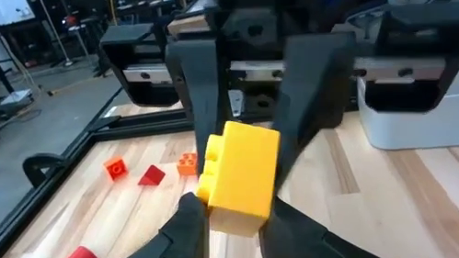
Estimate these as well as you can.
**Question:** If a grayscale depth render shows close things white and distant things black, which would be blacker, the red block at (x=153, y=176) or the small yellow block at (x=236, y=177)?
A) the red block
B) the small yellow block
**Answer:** A

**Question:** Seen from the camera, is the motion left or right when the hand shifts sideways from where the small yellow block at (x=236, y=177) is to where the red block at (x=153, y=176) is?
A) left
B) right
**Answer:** A

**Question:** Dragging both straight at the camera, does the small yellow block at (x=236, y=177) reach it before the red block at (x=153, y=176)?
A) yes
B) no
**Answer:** A

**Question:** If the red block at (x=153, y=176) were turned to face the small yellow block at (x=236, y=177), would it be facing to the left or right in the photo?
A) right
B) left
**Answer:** A

